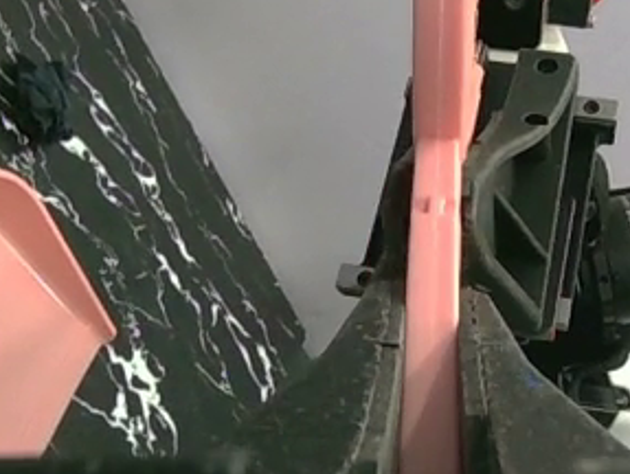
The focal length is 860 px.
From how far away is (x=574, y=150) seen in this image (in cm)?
30.2

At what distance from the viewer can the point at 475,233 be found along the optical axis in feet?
0.707

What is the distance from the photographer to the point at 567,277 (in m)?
0.288

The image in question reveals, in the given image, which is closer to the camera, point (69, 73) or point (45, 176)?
point (45, 176)

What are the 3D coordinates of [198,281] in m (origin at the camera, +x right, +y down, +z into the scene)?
(-0.083, 0.032, 0.650)

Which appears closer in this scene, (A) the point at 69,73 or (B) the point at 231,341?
(A) the point at 69,73

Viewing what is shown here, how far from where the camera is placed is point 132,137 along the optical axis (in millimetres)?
649

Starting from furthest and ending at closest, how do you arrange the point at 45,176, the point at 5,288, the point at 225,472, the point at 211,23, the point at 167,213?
the point at 211,23 → the point at 167,213 → the point at 45,176 → the point at 5,288 → the point at 225,472

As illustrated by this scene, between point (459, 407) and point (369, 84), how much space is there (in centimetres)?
62.6

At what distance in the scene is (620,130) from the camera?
0.683 meters

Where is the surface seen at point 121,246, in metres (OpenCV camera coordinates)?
(-0.122, 0.006, 0.578)

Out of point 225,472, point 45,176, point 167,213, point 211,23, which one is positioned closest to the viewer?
point 225,472

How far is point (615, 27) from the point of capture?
658 mm

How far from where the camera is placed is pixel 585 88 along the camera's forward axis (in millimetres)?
679

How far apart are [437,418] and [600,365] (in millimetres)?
294

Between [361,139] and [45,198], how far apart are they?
0.957 feet

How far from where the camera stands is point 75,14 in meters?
0.644

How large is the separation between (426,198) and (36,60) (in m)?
0.488

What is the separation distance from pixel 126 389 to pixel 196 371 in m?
0.082

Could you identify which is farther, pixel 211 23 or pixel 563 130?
pixel 211 23

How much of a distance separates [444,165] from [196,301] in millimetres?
500

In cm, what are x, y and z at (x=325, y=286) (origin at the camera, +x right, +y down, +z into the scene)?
(1.2, 4.4, 78.4)

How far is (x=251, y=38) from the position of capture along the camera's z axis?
0.729 m
